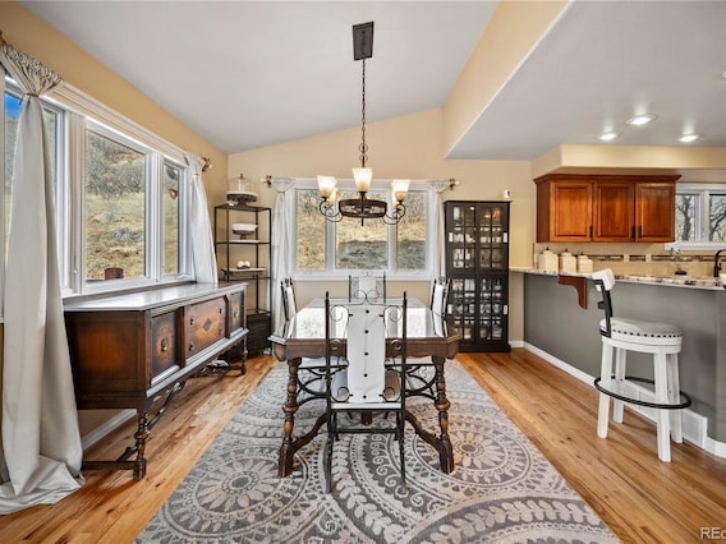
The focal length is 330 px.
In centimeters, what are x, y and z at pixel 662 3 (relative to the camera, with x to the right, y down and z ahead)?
(146, -130, 156)

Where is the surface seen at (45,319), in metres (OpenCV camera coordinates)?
(-1.55, 0.24, 1.69)

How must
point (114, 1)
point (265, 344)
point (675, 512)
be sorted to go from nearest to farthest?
1. point (675, 512)
2. point (114, 1)
3. point (265, 344)

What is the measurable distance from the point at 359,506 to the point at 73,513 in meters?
1.33

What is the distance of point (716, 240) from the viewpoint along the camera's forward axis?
4384mm

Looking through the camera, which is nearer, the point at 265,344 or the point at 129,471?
the point at 129,471

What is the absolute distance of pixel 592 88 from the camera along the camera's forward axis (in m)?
2.39

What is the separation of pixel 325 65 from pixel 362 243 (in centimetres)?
217

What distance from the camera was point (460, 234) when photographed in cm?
424

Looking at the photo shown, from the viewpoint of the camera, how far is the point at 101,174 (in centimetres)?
247

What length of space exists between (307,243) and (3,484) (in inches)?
130

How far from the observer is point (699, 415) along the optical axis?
80.0 inches

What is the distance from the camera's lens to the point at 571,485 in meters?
1.70

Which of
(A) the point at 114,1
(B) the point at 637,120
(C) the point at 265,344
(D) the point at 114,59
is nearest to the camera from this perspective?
(A) the point at 114,1

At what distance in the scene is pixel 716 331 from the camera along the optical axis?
194cm

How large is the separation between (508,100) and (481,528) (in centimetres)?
285

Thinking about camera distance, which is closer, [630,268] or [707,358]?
[707,358]

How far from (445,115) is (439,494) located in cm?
416

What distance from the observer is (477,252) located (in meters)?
4.21

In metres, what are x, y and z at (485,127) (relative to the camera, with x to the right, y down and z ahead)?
(1.20, -1.42, 3.21)

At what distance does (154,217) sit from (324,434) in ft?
7.80

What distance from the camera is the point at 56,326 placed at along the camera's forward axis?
1728 millimetres

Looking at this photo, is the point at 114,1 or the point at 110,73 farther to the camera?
the point at 110,73
